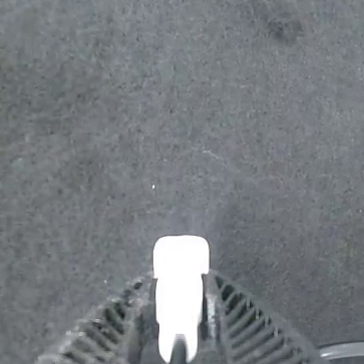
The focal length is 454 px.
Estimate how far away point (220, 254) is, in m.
0.164
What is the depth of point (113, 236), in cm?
16.0
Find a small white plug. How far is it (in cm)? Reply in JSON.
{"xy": [180, 270], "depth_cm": 12.8}
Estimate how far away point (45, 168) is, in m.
0.158
